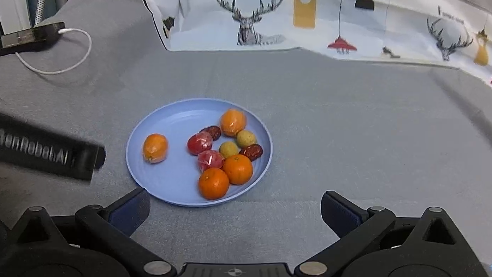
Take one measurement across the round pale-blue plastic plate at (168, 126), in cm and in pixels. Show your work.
Physical size ≈ 19.4 cm
Opposite edges: (125, 152), (272, 152)
Apparent size = 272 - 125 = 147 px
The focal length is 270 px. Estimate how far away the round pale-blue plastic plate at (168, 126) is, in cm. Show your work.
Depth = focal length * physical size / apparent size = 270 * 19.4 / 147 = 35.6 cm
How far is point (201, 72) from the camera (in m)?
0.528
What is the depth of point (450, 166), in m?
0.332
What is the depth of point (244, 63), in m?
0.553
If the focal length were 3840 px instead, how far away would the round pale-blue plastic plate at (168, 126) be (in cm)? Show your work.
Depth = focal length * physical size / apparent size = 3840 * 19.4 / 147 = 506.8 cm
